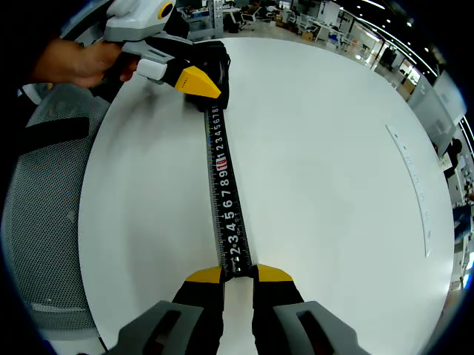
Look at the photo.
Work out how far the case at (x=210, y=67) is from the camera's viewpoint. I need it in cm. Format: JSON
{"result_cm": 14}
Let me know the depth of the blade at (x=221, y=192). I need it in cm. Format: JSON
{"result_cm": 13}
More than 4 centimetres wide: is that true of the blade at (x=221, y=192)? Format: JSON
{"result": false}
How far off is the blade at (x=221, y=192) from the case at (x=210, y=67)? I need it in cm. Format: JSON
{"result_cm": 15}
